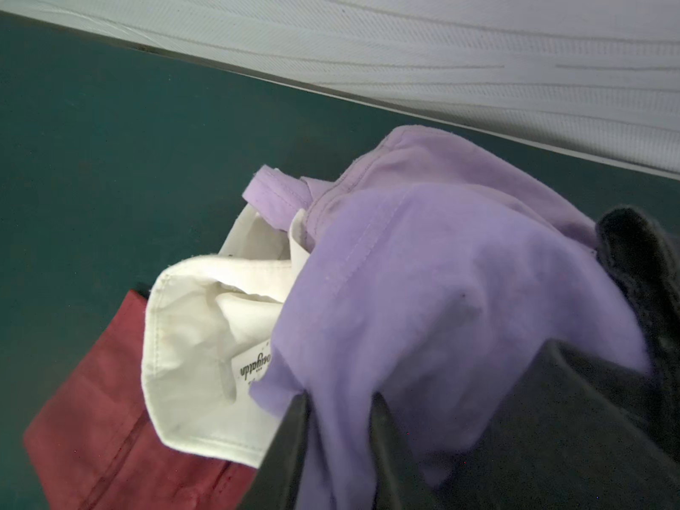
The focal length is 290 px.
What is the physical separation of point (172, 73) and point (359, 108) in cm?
13.8

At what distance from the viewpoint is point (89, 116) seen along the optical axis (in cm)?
19.0

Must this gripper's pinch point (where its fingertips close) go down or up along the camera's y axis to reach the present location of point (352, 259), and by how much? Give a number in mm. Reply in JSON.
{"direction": "up", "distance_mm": 47}

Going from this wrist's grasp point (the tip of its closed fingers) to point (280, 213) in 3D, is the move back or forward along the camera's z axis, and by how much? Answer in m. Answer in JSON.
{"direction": "forward", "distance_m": 0.056}

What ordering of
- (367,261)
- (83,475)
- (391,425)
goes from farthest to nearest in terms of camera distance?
(83,475)
(367,261)
(391,425)

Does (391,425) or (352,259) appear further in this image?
(352,259)

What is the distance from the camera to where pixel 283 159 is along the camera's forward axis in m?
0.198

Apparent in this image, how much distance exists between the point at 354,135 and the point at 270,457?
0.187 meters

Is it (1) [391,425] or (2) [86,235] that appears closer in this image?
(1) [391,425]

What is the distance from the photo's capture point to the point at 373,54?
7.32 inches

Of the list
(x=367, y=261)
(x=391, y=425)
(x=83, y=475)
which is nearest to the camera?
(x=391, y=425)

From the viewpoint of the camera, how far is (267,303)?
0.461ft

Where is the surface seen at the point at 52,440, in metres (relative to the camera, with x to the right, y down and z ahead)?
(-0.164, 0.099, 0.158)

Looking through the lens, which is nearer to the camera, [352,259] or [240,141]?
[352,259]

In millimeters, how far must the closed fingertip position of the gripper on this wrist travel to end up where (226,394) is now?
58

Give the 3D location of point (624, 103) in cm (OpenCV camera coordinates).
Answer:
(18.8, -9.5, 19.6)

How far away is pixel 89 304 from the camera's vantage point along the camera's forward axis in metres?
0.174

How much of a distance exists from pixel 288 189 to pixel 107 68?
0.175 meters

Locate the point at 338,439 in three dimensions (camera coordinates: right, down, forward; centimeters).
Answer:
(-0.1, 4.8, 8.1)

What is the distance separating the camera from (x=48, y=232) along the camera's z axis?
17.8 cm

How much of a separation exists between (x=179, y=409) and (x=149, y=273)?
9.5 cm

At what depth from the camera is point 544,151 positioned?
0.776 ft

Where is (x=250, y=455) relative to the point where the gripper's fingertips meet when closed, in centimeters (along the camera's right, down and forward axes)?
(-2.7, 1.9, 0.8)

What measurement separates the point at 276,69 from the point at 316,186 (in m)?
0.112

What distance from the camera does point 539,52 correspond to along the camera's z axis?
17.1cm

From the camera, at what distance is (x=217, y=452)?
0.358ft
